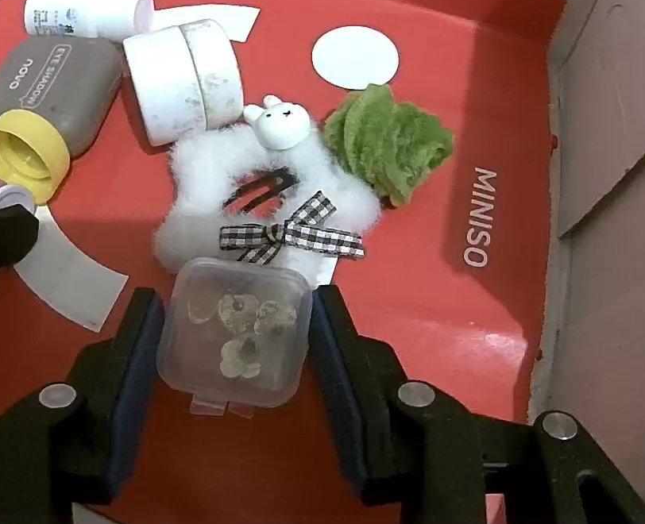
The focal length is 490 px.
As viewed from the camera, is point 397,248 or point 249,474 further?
point 397,248

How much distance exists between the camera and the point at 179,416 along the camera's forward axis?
119 millimetres

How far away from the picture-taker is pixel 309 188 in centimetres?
13.4

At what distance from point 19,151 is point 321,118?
100 millimetres

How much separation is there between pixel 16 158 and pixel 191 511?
0.118m

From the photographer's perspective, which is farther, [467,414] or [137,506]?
[137,506]

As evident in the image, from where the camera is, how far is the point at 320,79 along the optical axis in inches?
6.52

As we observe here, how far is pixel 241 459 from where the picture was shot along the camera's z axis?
0.378 ft

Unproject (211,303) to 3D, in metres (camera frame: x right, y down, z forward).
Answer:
(-0.026, 0.010, 0.114)

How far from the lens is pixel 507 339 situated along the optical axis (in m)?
0.132

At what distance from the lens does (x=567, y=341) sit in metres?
0.131

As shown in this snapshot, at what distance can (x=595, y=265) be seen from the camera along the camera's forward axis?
0.423 feet

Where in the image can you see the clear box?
(234, 344)

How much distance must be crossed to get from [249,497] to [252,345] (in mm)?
40

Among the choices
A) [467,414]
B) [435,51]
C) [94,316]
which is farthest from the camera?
[435,51]

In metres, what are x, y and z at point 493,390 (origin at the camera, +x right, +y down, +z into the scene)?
(0.047, 0.036, 0.126)

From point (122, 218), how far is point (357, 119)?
7.6 centimetres

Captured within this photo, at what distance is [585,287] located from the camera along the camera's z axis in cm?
13.1
